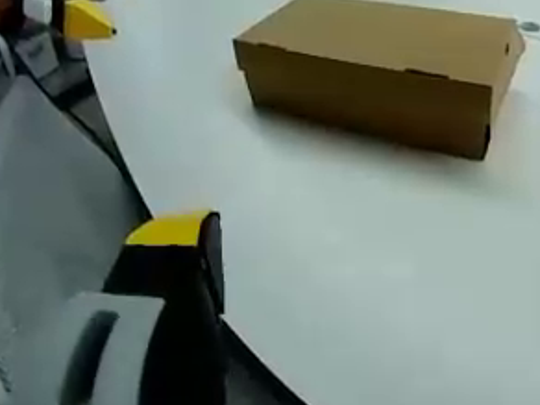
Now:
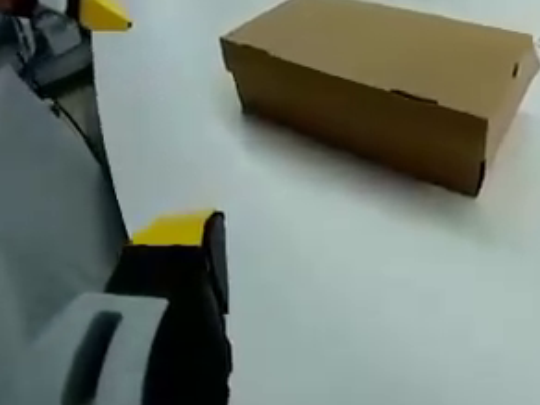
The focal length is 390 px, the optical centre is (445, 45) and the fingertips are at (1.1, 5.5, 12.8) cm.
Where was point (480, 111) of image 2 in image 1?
[485, 81]
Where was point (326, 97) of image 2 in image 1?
[335, 84]
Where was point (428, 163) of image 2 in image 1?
[434, 134]
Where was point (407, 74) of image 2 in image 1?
[413, 56]
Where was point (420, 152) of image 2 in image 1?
[427, 124]
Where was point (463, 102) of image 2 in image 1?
[467, 75]
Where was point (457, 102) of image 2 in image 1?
[463, 76]
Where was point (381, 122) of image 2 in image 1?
[389, 102]
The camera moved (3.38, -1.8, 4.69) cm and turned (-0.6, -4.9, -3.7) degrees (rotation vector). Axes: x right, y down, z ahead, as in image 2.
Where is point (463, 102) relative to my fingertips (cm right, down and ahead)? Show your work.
In image 1: (467, 75)
Lens distortion: small
With the camera's turn undone = (467, 75) rotated by (0.6, 4.9, 3.7) degrees = (499, 74)
Disparity in x = 499 - 463 = 36 px
Pixels from centre = 499 - 445 = 54 px
Depth = (focal length * move right - pixels from centre * move ahead) / disparity = (390 * 3.38 - 54 * 4.69) / 36 = (1318.2 - 253.26) / 36 = 1064.94 / 36 = 29.6 cm
Right of the camera = (x - centre x) * depth / focal length = (463 - 445) * 29.6 / 390 = 1.4 cm
Down from the camera = (y - centre y) * depth / focal length = (102 - 45) * 29.6 / 390 = 4.3 cm
From the fingertips = (right, down, depth) - fingertips = (1.4, 4.3, 29.6) - (1.1, 5.5, 12.8) = (0.3, -1.2, 16.8) cm
Between the fingers? no
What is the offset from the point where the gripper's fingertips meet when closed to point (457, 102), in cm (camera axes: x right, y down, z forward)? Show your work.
In image 1: (463, 76)
Lens distortion: small
With the camera's turn undone = (463, 76) rotated by (0.6, 4.9, 3.7) degrees = (495, 74)
Disparity in x = 495 - 457 = 38 px
Pixels from centre = 495 - 445 = 50 px
Depth = (focal length * move right - pixels from centre * move ahead) / disparity = (390 * 3.38 - 50 * 4.69) / 38 = (1318.2 - 234.5) / 38 = 1083.7 / 38 = 28.5 cm
Right of the camera = (x - centre x) * depth / focal length = (457 - 445) * 28.5 / 390 = 0.9 cm
Down from the camera = (y - centre y) * depth / focal length = (102 - 45) * 28.5 / 390 = 4.2 cm
From the fingertips = (right, down, depth) - fingertips = (0.9, 4.2, 28.5) - (1.1, 5.5, 12.8) = (-0.2, -1.3, 15.7) cm
Between the fingers? no
